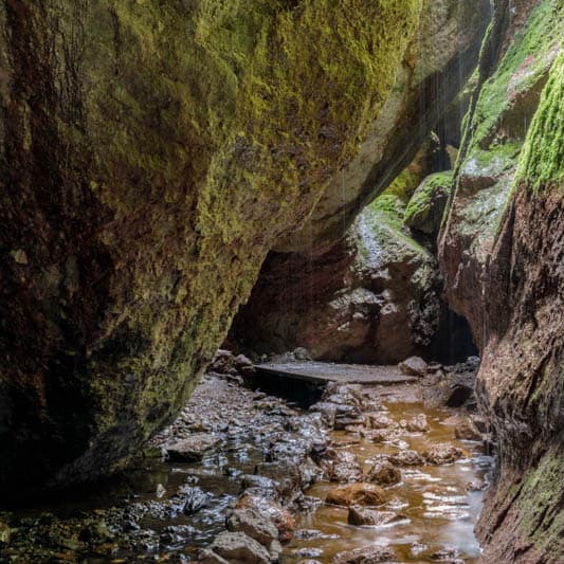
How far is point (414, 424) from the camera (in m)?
8.289
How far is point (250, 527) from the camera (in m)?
4.094
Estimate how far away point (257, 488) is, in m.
5.004
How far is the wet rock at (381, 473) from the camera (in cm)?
587.1
